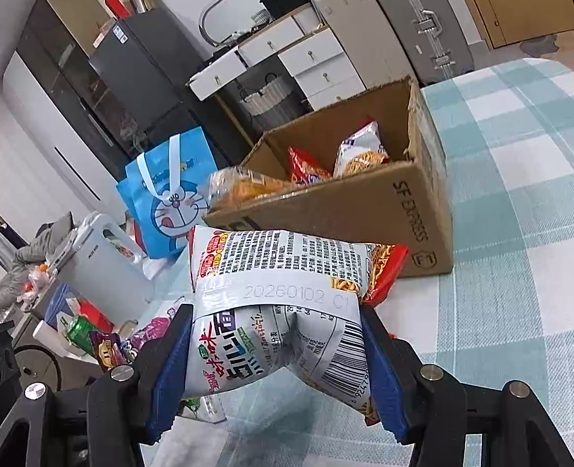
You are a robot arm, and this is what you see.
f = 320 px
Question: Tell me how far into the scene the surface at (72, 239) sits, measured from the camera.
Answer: approx. 62.0 centimeters

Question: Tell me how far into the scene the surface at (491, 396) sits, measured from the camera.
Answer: approx. 6.5 centimeters

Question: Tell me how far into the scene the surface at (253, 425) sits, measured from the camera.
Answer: approx. 22.4 centimeters

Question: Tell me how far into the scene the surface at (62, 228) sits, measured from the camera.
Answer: approx. 171.6 centimeters

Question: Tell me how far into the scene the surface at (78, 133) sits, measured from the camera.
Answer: approx. 254.6 centimeters

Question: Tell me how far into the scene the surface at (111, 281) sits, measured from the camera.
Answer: approx. 66.7 centimeters

